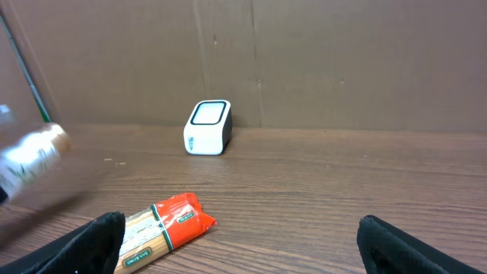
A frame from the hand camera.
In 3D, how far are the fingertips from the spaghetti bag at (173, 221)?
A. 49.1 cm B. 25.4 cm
B
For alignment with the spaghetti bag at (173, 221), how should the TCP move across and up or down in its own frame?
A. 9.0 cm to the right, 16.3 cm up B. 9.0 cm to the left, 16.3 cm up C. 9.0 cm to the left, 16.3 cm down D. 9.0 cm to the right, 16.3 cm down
C
